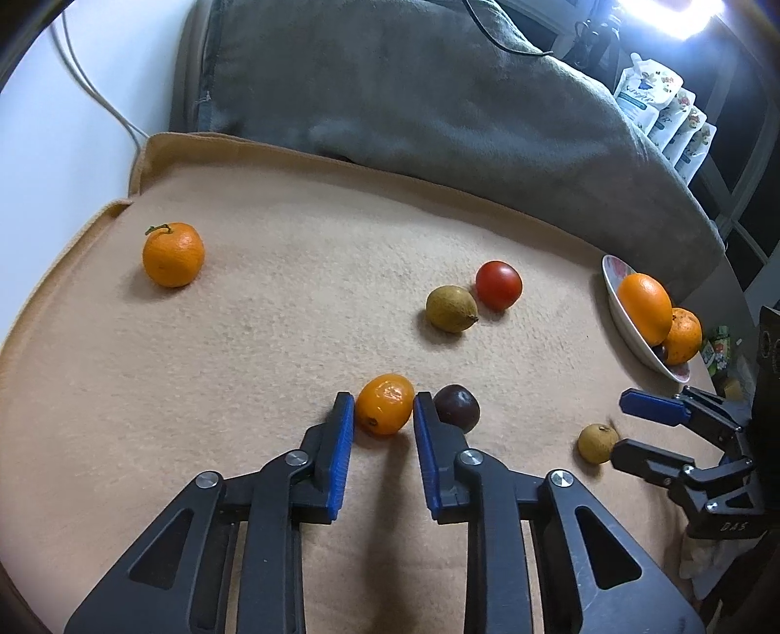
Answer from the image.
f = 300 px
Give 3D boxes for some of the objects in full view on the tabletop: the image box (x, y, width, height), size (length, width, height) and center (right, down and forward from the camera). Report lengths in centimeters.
1. olive green fruit: [426, 285, 52, 48], [2.8, 1.8, 2.0], [3.4, -0.3, 16.5] cm

